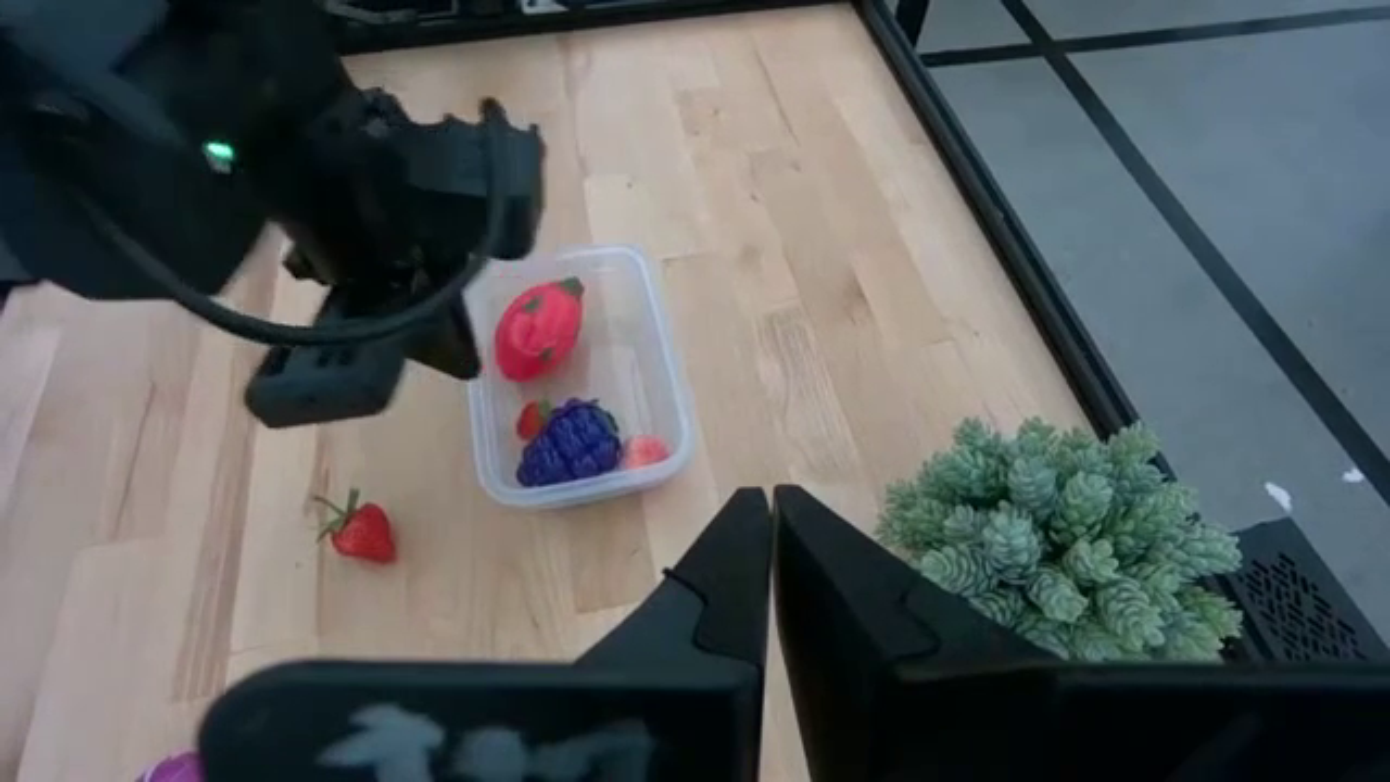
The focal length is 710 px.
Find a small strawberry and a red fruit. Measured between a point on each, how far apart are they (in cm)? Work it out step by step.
Small strawberry: pixel (359, 531), depth ≈ 38.8 cm
Red fruit: pixel (544, 318), depth ≈ 44.3 cm
Gap in the image plane ≈ 15.4 cm
Depth gap = 44.3 − 38.8 = 5.5 cm
Distance = √(gap in the image plane² + depth gap²) = √(15.4² + 5.5²) = 16.4 cm
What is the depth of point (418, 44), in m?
0.658
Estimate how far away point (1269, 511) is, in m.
1.335
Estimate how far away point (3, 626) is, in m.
0.383
